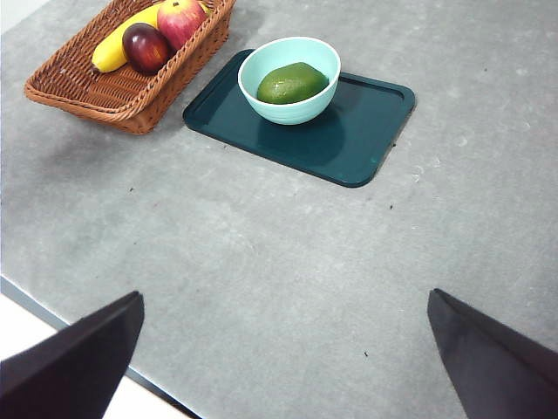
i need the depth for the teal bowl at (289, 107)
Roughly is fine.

43 centimetres.

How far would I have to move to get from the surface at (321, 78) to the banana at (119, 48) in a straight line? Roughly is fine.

30 centimetres.

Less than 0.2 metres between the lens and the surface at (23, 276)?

No.

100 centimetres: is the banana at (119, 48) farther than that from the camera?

No.

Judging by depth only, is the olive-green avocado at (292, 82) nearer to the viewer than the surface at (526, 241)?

No.

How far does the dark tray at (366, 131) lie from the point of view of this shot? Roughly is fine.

47 centimetres.

